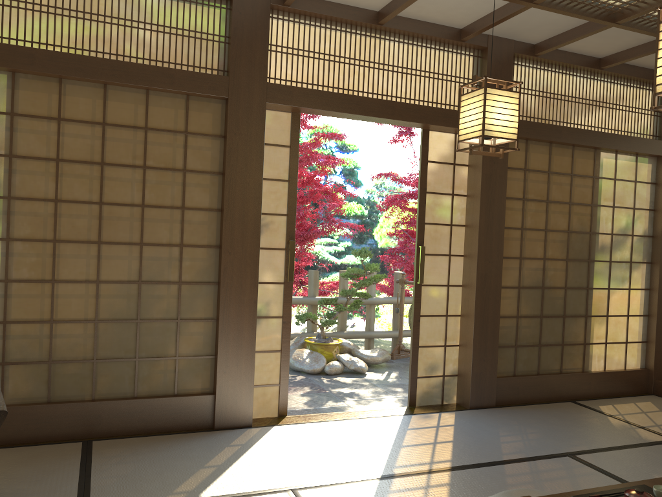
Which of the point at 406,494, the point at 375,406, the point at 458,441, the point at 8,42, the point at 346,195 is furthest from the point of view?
the point at 346,195

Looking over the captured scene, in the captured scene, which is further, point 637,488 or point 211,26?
point 211,26

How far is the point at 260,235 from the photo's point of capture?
4136mm

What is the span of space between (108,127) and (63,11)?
0.73 meters

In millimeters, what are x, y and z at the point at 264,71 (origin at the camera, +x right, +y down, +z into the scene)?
(-450, -1202, 3896)

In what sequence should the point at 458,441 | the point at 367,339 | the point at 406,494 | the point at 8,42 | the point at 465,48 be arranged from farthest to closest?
the point at 367,339 → the point at 465,48 → the point at 458,441 → the point at 8,42 → the point at 406,494

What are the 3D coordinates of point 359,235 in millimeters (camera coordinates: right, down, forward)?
(541, -255, 11039)

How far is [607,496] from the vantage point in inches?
89.2

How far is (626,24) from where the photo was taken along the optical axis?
4.03 meters

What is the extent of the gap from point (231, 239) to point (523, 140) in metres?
2.63

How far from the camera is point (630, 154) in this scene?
208 inches

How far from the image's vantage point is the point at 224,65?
388 cm

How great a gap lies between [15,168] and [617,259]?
492cm

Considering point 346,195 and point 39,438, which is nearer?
point 39,438

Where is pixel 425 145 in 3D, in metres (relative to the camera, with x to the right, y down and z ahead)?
(0.75, -0.82, 4.60)

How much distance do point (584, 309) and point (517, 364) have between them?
0.85m

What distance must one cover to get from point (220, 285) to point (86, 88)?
4.90 feet

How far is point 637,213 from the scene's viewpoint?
5343 mm

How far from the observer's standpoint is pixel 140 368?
12.3 ft

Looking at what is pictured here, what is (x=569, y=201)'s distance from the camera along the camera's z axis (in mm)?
5041

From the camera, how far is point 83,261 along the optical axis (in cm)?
360

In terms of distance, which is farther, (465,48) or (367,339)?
(367,339)

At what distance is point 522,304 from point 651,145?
197 cm
